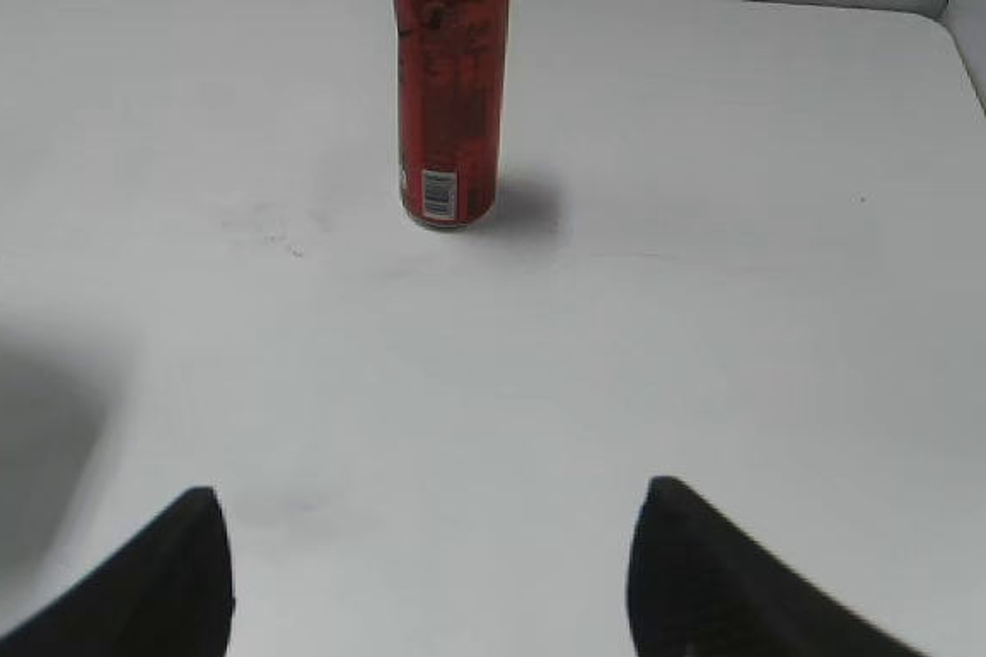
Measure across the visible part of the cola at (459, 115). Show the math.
Real size ≈ 5.2 cm
Endpoints: (398, 115), (500, 115)
Size in the image = 500 - 398 = 102 px
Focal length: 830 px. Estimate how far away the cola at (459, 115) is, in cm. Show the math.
Distance = focal length × real size / size in the image = 830 × 5.2 / 102 = 42.3 cm
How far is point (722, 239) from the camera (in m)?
0.465
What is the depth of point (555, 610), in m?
0.338
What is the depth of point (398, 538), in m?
0.357
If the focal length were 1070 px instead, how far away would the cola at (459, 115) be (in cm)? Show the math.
Distance = focal length × real size / size in the image = 1070 × 5.2 / 102 = 54.5 cm
